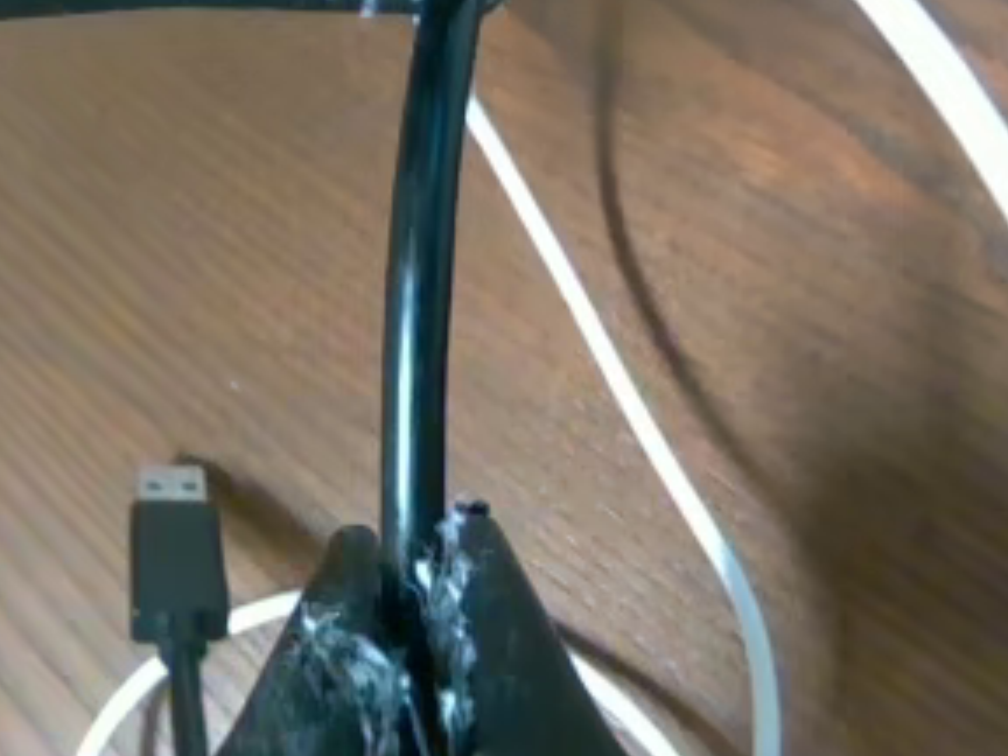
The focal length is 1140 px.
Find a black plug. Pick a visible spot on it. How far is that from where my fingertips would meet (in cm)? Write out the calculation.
Where the fingertips would meet: pixel (386, 653), depth ≈ 9.5 cm
Black plug: pixel (176, 568), depth ≈ 17.5 cm
Forward = object depth − fingertip depth = 17.5 − 9.5 = 8.0 cm
Right of the fingertips ≈ -3.3 cm
Down from the fingertips ≈ 1.7 cm
Distance = √(forward² + right² + down²) = √(8.0² + (-3.3)² + 1.7²) = 8.8 cm
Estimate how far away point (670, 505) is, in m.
0.180
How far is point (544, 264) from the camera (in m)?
0.202
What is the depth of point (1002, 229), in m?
0.182
